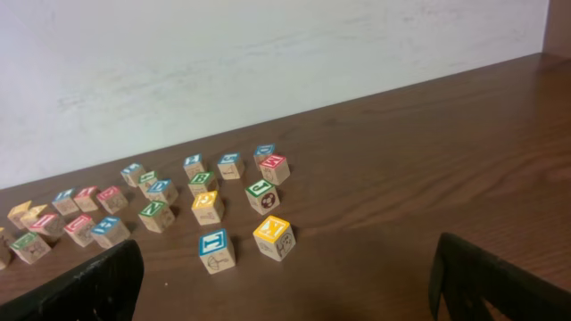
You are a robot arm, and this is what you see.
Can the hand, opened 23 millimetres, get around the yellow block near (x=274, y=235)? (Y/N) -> N
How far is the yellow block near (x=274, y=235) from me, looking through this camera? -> 29 centimetres
